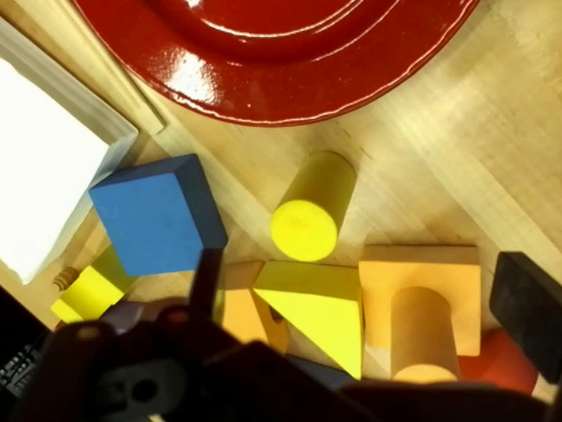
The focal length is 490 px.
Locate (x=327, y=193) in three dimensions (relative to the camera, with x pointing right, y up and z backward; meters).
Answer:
(0.026, 0.010, -0.274)

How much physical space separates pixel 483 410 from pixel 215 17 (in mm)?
270

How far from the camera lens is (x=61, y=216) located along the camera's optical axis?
0.364 metres

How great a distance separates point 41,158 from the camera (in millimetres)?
345

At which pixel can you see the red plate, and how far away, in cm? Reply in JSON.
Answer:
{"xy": [276, 47], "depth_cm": 29.4}

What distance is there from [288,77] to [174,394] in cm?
21.5

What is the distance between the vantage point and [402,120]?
30.0 cm

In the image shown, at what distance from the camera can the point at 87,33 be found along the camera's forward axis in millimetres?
329

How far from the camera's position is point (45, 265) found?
0.407 m

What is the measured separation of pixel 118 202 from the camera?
34.2 cm

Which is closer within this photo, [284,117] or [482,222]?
[284,117]

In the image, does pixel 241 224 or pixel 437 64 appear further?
pixel 241 224

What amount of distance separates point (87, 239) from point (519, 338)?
363 millimetres

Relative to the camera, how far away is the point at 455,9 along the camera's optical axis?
243mm

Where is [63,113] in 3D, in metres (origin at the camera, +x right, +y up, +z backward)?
(-0.145, 0.065, -0.323)

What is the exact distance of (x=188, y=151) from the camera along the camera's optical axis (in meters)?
0.352

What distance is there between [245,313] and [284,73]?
171mm

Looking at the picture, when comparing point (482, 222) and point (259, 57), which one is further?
point (482, 222)
